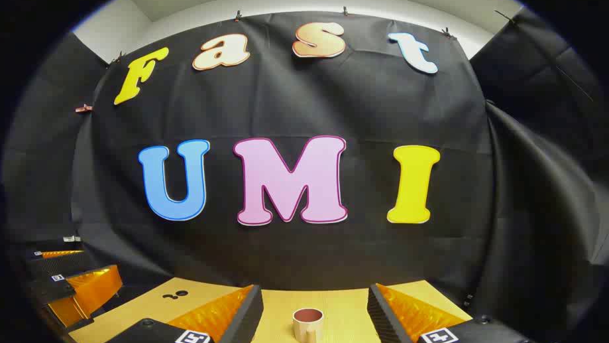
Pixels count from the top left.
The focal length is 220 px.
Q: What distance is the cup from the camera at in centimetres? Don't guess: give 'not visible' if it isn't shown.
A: 36.3 centimetres
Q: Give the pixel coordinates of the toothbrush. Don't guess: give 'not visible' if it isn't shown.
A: not visible
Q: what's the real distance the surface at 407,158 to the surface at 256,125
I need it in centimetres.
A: 52.0 centimetres
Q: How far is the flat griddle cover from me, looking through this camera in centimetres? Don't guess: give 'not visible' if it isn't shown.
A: not visible
